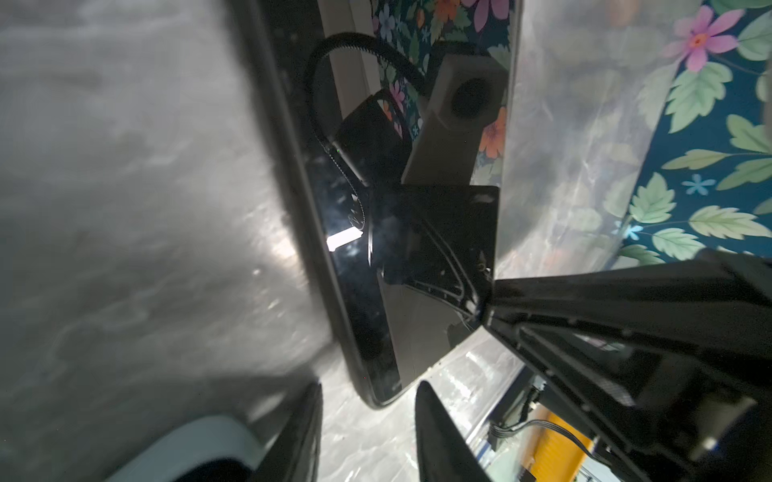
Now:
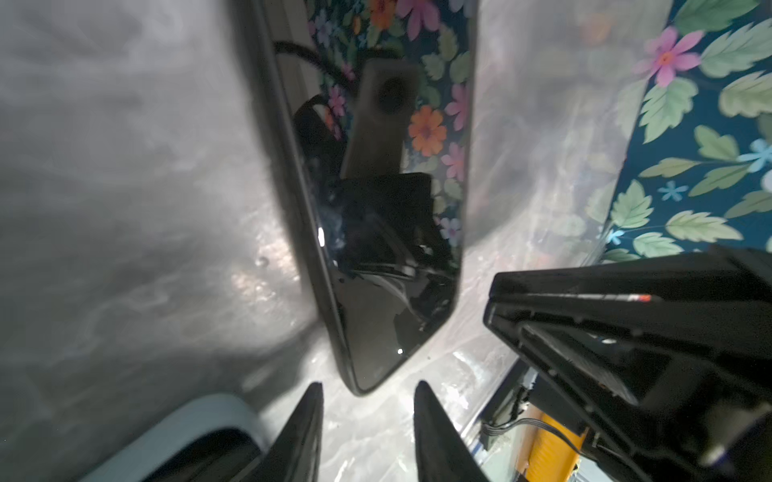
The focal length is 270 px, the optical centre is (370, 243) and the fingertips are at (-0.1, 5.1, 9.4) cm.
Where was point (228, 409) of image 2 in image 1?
[226, 434]
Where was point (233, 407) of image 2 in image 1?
[232, 433]
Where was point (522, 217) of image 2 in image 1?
[542, 214]
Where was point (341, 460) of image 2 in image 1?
[346, 471]
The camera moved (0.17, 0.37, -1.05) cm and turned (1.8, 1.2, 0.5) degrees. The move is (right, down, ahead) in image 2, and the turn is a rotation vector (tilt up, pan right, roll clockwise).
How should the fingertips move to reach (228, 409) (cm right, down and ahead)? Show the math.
In image 1: (226, 434)
Lens distortion: small
Without the rotation = (226, 434) rotated by (-1.8, -1.2, -0.5) degrees = (217, 451)
Shift in y = 451 − 409 = 42 px
Pixels from centre = 451 − 243 = 208 px
Depth = (focal length × move down − pixels from centre × move ahead) / shift = (270 × 0.37 − 208 × (-1.05)) / 42 = (99.9 − (-218.4)) / 42 = 318.3 / 42 = 7.6 cm
Right of the camera ≈ -4.0 cm
Down from the camera ≈ 4.4 cm
From the fingertips = (right, down, depth) − fingertips = (-4.0, 4.4, 7.6) − (-0.1, 5.1, 9.4) = (-3.9, -0.7, -1.8) cm
Is that point where the fingertips would close? maybe
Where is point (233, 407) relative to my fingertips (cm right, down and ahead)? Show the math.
In image 1: (232, 433)
Lens distortion: small
Without the rotation = (232, 433) rotated by (-1.8, -1.2, -0.5) degrees = (223, 449)
Shift in y = 449 − 407 = 42 px
Pixels from centre = 449 − 243 = 206 px
Depth = (focal length × move down − pixels from centre × move ahead) / shift = (270 × 0.37 − 206 × (-1.05)) / 42 = (99.9 − (-216.3)) / 42 = 316.2 / 42 = 7.5 cm
Right of the camera ≈ -3.8 cm
Down from the camera ≈ 4.3 cm
From the fingertips = (right, down, depth) − fingertips = (-3.8, 4.3, 7.5) − (-0.1, 5.1, 9.4) = (-3.7, -0.8, -1.9) cm
Is that point where the fingertips would close? maybe
